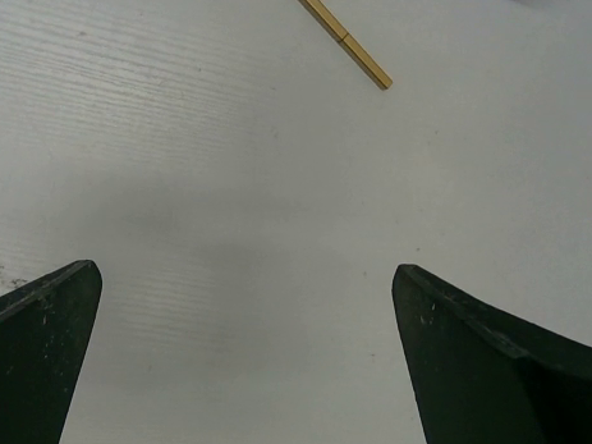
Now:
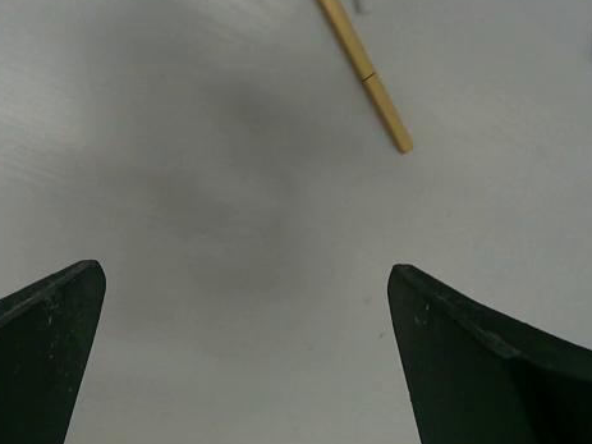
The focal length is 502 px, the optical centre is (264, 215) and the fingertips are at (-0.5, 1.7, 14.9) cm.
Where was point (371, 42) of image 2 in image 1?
[339, 13]
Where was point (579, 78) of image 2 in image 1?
[494, 9]
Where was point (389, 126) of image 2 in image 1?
[369, 70]
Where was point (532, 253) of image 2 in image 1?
[512, 154]
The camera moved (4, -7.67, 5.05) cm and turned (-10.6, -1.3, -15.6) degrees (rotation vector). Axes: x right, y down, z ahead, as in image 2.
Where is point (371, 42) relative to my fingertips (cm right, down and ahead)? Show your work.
In image 1: (339, 13)
Lens distortion: small
With the camera's turn undone = (339, 13) rotated by (10.6, 1.3, 15.6) degrees = (429, -72)
Shift in y = -72 − 42 = -114 px
Pixels from centre = -72 − 215 = -287 px
Depth = (focal length × move down − pixels from centre × move ahead) ÷ shift = (502 × (-7.67) − (-287) × 5.05) ÷ (-114) = (-3850.34 − (-1449.35)) ÷ (-114) = -2400.99 ÷ (-114) = 21.1 cm
Right of the camera = (x − centre x) × depth ÷ focal length = (371 − 264) × 21.1 ÷ 502 = 4.5 cm
Down from the camera = (y − centre y) × depth ÷ focal length = (42 − 215) × 21.1 ÷ 502 = -7.3 cm
From the fingertips = (right, down, depth) − fingertips = (4.5, -7.3, 21.1) − (-0.5, 1.7, 14.9) = (5.0, -9.0, 6.2) cm
Is that point where the fingertips would close? no
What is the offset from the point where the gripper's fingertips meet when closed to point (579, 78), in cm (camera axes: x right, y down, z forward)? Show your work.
In image 1: (494, 9)
Lens distortion: small
With the camera's turn undone = (494, 9) rotated by (10.6, 1.3, 15.6) degrees = (594, -30)
Shift in y = -30 − 78 = -108 px
Pixels from centre = -30 − 215 = -245 px
Depth = (focal length × move down − pixels from centre × move ahead) ÷ shift = (502 × (-7.67) − (-245) × 5.05) ÷ (-108) = (-3850.34 − (-1237.25)) ÷ (-108) = -2613.09 ÷ (-108) = 24.2 cm
Right of the camera ≈ 15.4 cm
Down from the camera ≈ -6.7 cm
From the fingertips = (right, down, depth) − fingertips = (15.4, -6.7, 24.2) − (-0.5, 1.7, 14.9) = (15.9, -8.4, 9.3) cm
Is that point where the fingertips would close? no
